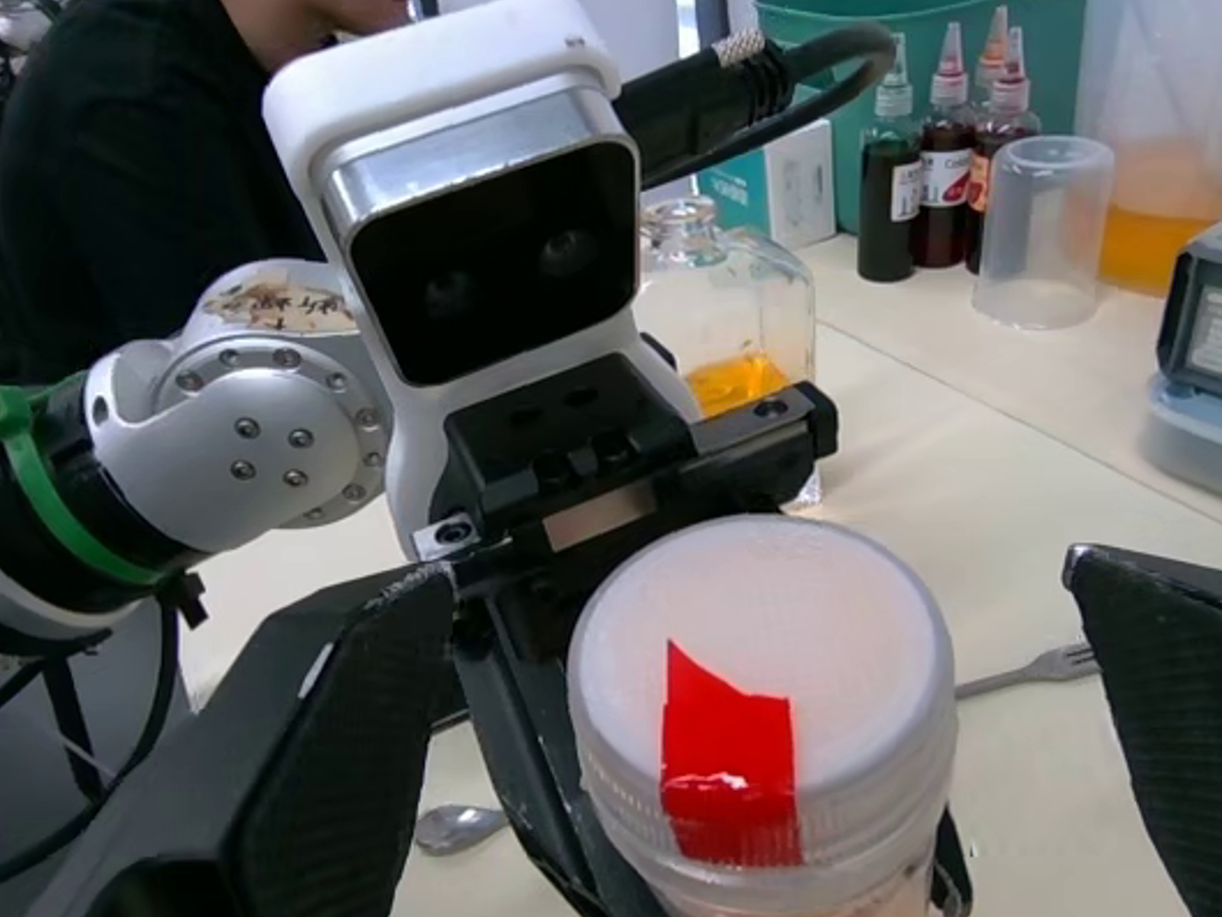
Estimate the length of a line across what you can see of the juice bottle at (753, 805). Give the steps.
Actual span ≈ 3.4 cm
Opposite edges: (598, 819), (945, 790)
Span in pixels = √((945 - 598)² + (819 - 790)²) = 348 px
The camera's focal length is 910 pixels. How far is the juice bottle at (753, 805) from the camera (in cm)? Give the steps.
Depth = focal length · actual span / span in pixels = 910 · 3.4 / 348 = 8.9 cm
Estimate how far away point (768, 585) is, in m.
0.094
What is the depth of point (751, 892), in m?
0.084
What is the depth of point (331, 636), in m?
0.074
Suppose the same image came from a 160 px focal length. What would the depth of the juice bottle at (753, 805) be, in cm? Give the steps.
Depth = focal length · actual span / span in pixels = 160 · 3.4 / 348 = 1.6 cm
